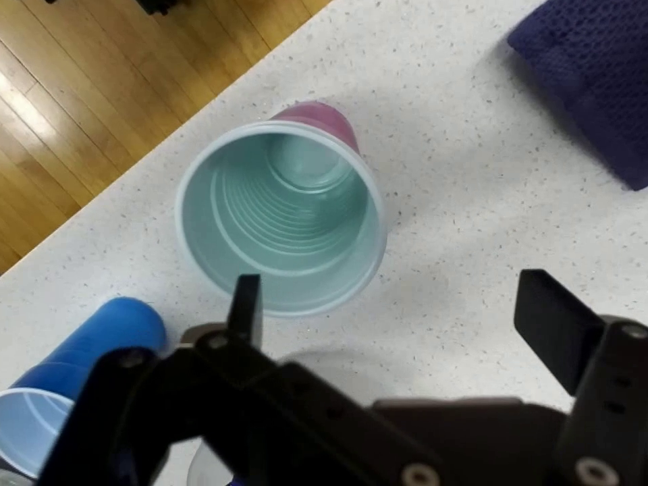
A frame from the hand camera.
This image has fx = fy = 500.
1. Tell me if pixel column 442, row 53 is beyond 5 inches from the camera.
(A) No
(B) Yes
(B)
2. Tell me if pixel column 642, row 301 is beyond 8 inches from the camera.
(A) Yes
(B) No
(A)
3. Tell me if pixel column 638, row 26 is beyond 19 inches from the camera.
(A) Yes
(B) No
(B)
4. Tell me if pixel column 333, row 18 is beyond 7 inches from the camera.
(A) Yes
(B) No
(A)
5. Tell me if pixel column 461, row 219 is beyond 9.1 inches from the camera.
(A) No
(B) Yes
(B)
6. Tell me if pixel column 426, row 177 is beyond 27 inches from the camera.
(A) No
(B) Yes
(A)
